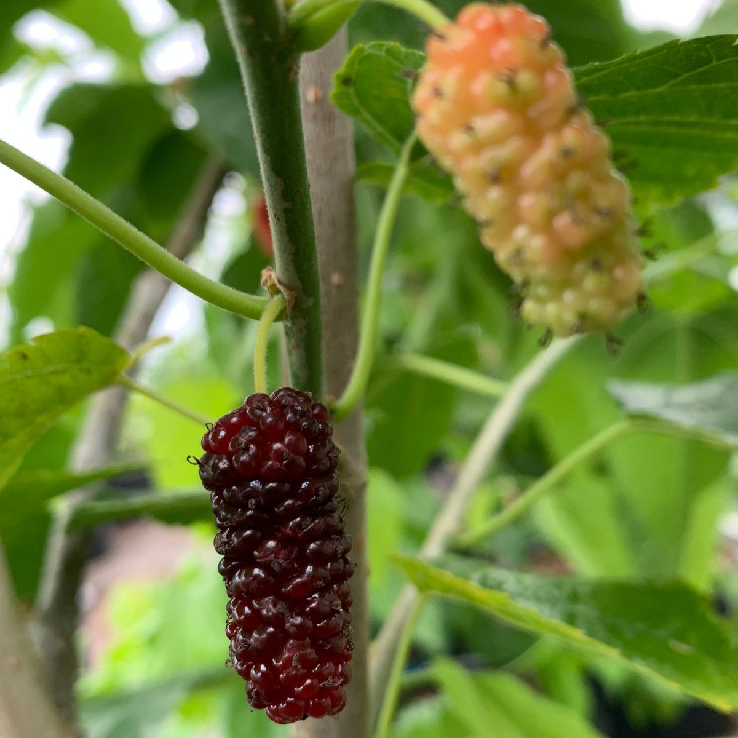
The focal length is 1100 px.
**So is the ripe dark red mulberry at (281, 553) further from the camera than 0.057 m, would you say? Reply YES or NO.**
YES.

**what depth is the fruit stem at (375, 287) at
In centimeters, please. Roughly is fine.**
~12 cm.

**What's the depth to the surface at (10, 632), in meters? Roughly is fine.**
~0.11 m.

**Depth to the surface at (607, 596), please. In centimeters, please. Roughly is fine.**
~13 cm.

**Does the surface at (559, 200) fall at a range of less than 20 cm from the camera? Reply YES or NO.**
YES.

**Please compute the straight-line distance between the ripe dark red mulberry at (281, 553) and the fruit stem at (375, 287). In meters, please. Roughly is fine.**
~0.03 m.

